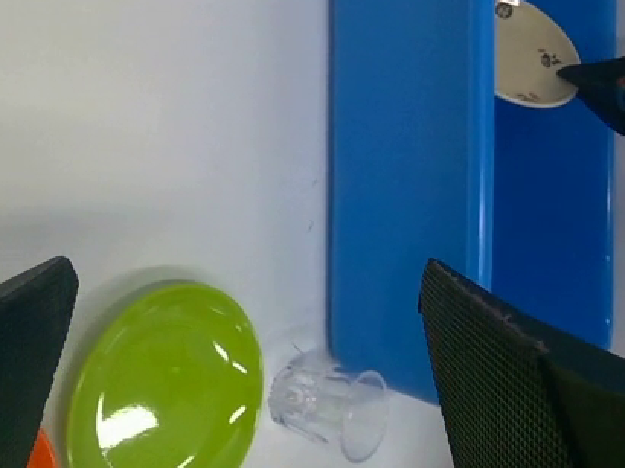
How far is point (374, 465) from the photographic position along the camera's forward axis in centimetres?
58.0

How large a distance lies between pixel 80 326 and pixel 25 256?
0.168 feet

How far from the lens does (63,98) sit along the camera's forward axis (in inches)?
12.06

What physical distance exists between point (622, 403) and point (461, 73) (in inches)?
14.16

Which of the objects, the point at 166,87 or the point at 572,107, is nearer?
the point at 166,87

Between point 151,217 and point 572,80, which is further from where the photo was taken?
point 572,80

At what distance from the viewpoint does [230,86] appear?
40.5cm

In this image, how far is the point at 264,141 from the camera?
435 millimetres

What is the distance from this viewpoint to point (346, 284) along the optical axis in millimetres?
486

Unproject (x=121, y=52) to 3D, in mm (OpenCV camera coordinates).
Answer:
(-111, -105, 333)

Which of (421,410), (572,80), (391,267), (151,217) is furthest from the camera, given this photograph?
(421,410)

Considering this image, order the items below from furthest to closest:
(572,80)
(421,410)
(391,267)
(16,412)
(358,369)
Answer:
(421,410) → (572,80) → (358,369) → (391,267) → (16,412)

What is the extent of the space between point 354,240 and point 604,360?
1.273 ft

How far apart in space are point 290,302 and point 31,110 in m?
0.245

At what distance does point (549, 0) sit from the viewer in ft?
2.242

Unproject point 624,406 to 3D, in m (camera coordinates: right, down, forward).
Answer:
(0.033, 0.018, 0.067)

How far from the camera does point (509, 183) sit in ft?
2.376

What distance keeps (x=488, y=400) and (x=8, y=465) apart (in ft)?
0.286

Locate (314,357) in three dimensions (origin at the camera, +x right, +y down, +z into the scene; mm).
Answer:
(1, 100, 498)

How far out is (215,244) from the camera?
0.402 metres

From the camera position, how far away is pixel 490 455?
0.105m

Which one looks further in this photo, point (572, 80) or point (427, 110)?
point (572, 80)

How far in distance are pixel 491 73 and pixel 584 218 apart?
35.1cm
